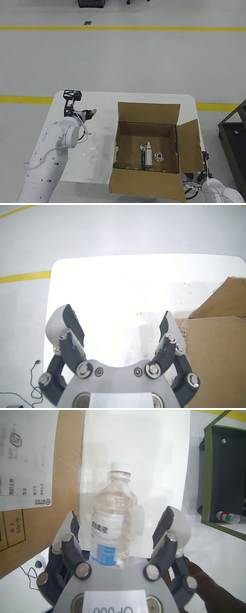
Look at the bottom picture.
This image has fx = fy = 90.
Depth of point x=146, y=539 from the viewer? From where the picture was taken, point x=146, y=539 is about 6.9 inches away.
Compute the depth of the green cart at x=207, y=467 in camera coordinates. The z-distance from the camera to the green cart at x=207, y=467 is 22.5 inches.
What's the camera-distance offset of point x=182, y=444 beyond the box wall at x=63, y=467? Point x=182, y=444 sits deeper in the scene than the box wall at x=63, y=467, by 1.0 inches.
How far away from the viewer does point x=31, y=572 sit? From where the picture was taken, point x=31, y=572 is about 38.5 inches away.
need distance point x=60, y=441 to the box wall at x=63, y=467 The actual distance between point x=60, y=441 and the box wall at x=63, y=467 is close to 1.2 inches.
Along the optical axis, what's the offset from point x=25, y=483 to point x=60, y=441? The range offset of point x=60, y=441 beyond point x=25, y=483 is 1.4 inches.
